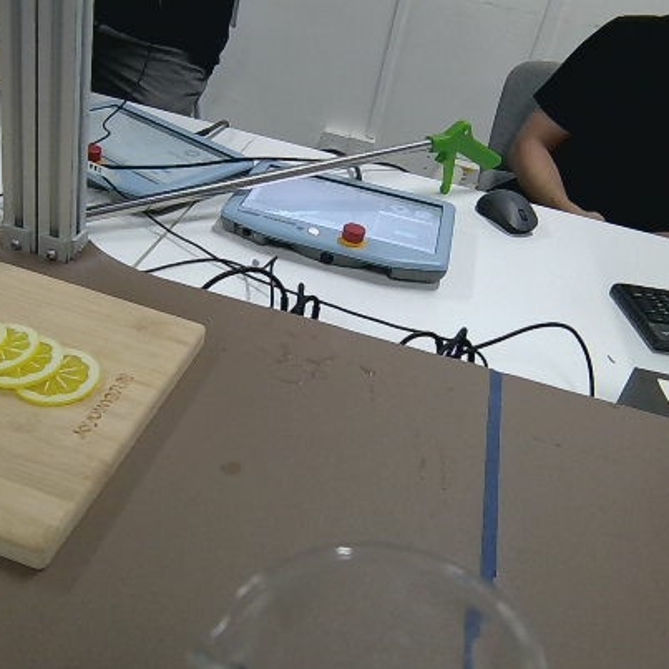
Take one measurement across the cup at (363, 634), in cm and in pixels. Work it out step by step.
Actual span ~ 16.4 cm
Edges: (209, 634), (530, 634)
Span in the image = 530 - 209 = 321 px
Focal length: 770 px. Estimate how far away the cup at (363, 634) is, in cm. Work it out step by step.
Distance = focal length * actual span / span in the image = 770 * 16.4 / 321 = 39.3 cm
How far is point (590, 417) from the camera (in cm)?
61.1
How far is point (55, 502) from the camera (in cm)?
42.4
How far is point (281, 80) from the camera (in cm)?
247.1
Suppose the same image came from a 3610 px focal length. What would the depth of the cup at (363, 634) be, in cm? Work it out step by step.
Distance = focal length * actual span / span in the image = 3610 * 16.4 / 321 = 184.4 cm
